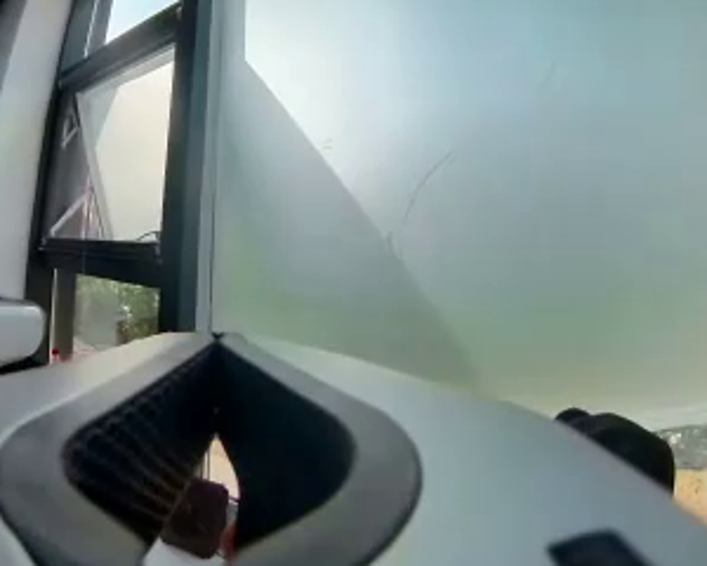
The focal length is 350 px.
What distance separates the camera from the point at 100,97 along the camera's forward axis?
1.097 meters

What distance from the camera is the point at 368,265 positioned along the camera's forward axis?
0.772 meters

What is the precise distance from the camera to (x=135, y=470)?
77 millimetres

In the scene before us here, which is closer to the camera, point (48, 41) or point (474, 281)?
point (474, 281)

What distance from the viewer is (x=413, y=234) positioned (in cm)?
73.9

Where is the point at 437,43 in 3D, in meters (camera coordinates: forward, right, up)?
(0.674, 0.212, 0.486)

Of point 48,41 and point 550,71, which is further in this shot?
point 48,41

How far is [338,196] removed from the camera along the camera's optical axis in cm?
78.0

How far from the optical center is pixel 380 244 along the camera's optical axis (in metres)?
0.761

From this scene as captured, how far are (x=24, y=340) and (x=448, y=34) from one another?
0.853 meters

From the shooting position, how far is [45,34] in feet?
2.985

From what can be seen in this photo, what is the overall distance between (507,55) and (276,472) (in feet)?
2.629

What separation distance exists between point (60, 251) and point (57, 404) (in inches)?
55.94

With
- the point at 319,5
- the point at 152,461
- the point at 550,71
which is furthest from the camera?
the point at 319,5

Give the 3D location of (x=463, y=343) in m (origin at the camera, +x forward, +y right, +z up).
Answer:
(0.724, 0.206, -0.115)

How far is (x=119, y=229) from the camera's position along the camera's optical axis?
109.1cm

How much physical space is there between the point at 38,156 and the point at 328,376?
1.690 meters

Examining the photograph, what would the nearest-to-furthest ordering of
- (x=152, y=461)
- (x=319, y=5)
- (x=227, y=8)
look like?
(x=152, y=461) → (x=319, y=5) → (x=227, y=8)

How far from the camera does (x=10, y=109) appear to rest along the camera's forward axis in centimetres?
86.8

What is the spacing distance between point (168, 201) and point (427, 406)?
88.9cm

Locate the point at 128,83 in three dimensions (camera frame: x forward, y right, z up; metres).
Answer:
(1.044, -0.860, 0.758)

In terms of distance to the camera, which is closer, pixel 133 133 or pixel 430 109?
pixel 430 109

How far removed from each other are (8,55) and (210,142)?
1158 mm
